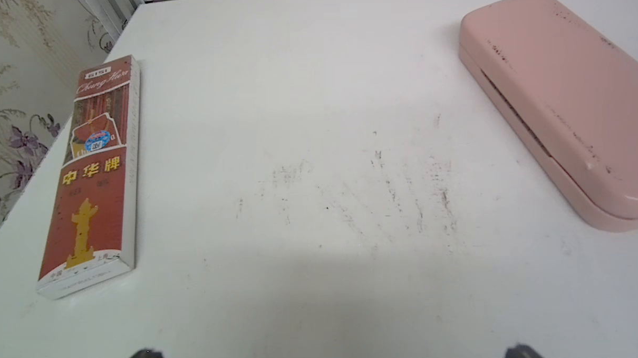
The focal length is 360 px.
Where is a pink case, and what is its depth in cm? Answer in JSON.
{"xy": [637, 157], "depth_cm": 17.1}
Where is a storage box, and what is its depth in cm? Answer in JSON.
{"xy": [89, 245], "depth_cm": 20.5}
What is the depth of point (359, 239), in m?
0.20
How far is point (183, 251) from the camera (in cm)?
21.1
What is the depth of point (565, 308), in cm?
16.3
